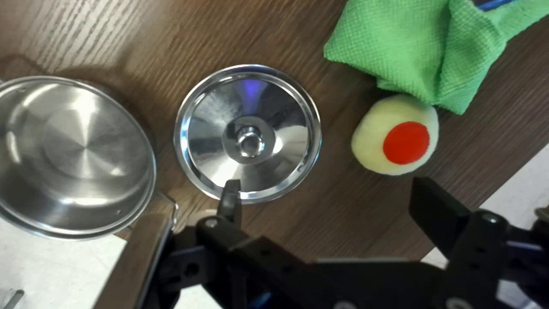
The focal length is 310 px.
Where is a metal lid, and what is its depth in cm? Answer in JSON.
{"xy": [246, 134], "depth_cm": 21.6}
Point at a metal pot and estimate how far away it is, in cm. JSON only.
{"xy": [79, 163], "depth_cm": 21.7}
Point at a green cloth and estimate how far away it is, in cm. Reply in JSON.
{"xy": [426, 44], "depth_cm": 17.5}
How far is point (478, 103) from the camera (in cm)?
22.7
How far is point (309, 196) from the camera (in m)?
0.249
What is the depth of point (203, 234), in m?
0.107
